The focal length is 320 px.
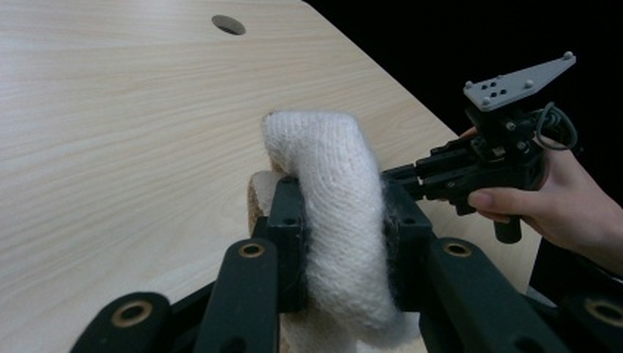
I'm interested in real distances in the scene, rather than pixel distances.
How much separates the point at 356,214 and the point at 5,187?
236 millimetres

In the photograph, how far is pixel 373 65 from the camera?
1.966ft

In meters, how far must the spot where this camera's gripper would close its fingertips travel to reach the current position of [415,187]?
0.196

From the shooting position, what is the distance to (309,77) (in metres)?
0.460

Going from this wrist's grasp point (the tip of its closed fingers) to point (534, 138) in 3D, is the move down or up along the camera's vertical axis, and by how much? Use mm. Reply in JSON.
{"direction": "up", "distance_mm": 37}

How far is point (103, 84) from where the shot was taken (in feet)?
0.941

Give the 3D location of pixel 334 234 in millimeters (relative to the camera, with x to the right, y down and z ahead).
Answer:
(6, 16, 86)

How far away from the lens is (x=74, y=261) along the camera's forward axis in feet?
0.633

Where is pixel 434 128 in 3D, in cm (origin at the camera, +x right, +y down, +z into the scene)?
(20.9, -8.2, 54.4)

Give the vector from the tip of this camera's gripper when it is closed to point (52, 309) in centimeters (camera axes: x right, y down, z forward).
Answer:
(-15.3, 6.6, 6.1)

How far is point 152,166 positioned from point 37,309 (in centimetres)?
11.8

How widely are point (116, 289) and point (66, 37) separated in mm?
255

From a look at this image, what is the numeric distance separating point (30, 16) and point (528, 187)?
1.543 feet

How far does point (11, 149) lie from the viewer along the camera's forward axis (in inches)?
8.54

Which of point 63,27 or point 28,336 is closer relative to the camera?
point 28,336

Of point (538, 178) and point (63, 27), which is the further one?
point (63, 27)

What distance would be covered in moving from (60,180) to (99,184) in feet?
0.074

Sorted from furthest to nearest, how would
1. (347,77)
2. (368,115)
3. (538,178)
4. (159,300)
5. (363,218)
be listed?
1. (347,77)
2. (368,115)
3. (538,178)
4. (363,218)
5. (159,300)

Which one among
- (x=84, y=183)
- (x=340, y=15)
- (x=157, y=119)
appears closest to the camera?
(x=84, y=183)

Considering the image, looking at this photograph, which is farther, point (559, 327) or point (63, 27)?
point (63, 27)

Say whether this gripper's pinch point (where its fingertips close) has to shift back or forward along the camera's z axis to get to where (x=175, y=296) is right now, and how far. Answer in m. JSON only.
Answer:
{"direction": "forward", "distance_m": 0.093}

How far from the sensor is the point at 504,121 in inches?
9.71

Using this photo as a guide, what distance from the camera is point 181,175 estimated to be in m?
0.264

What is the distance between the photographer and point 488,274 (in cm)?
6.3

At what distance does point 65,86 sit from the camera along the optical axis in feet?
0.876

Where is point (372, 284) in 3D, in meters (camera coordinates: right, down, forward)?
(0.015, 0.027, 0.080)

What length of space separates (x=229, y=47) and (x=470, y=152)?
318 millimetres
